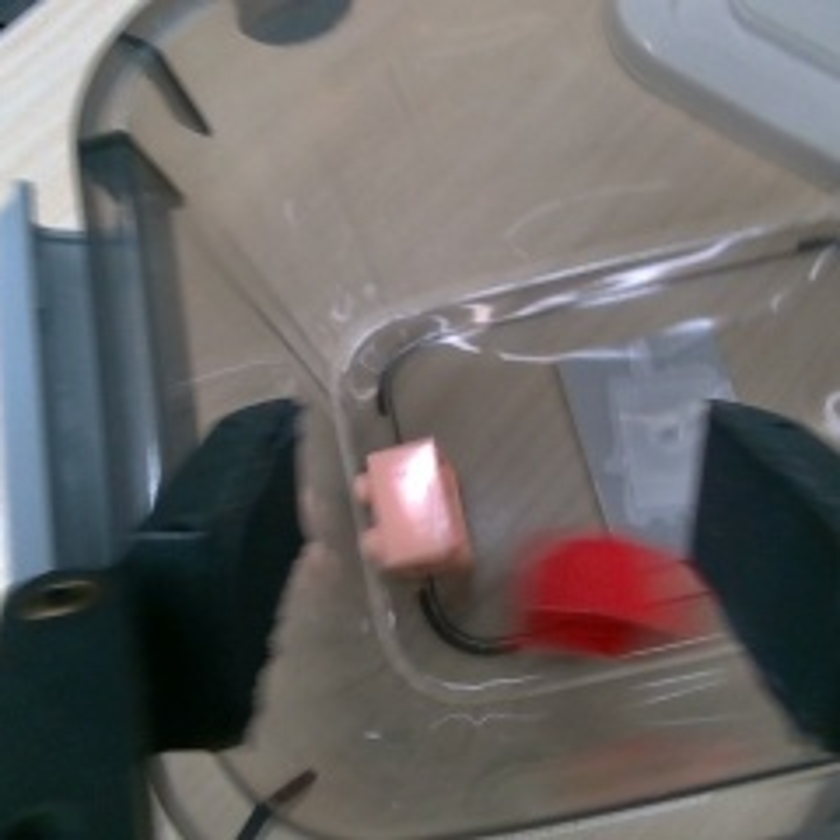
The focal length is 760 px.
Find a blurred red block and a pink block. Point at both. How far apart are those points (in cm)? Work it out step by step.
Blurred red block: pixel (593, 589), depth ≈ 21.7 cm
Pink block: pixel (414, 509), depth ≈ 20.4 cm
Gap across the image ≈ 5.6 cm
Depth gap = 21.7 - 20.4 = 1.3 cm
Total distance = sqrt(gap across the image^2 + depth gap^2) = sqrt(5.6^2 + 1.3^2) = 5.7 cm
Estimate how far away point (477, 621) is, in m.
0.226
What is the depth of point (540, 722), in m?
0.218
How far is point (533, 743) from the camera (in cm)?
21.6
